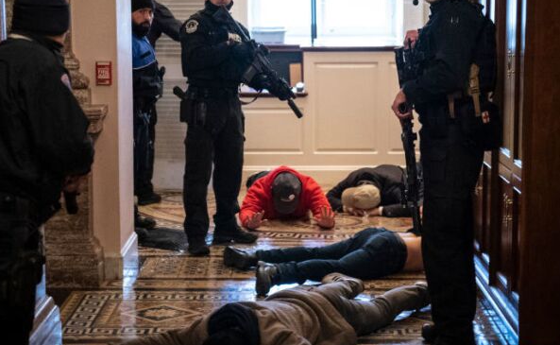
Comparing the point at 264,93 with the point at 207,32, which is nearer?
the point at 207,32

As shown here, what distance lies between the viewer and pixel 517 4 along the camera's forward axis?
14.4 ft

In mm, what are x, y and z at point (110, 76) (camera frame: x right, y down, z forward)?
(-933, -529, 5648)

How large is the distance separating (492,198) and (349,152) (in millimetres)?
4147

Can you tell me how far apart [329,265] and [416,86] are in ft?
5.37

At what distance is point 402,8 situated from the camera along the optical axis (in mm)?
9268

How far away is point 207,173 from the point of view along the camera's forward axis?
6434 mm

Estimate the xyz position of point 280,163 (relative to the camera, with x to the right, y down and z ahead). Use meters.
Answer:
(0.01, -0.08, 9.12)

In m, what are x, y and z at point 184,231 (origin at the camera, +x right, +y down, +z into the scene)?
(-0.63, 0.39, 6.87)

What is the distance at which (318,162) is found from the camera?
29.9 ft

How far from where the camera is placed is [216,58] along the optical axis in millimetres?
6251

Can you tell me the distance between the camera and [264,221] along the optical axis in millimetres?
7323

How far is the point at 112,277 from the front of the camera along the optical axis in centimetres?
578

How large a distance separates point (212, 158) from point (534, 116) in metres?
3.08

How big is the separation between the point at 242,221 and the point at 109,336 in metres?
2.34

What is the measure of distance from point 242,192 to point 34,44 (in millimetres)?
5623

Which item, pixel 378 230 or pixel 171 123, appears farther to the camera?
pixel 171 123

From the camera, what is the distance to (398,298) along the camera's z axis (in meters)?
4.91

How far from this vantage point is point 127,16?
589 centimetres

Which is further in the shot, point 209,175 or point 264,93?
point 264,93

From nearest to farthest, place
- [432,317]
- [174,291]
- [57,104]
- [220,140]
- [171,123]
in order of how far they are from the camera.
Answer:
[57,104] → [432,317] → [174,291] → [220,140] → [171,123]

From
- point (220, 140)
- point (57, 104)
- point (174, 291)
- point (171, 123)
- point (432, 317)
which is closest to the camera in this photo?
point (57, 104)

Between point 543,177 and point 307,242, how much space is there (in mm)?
2797
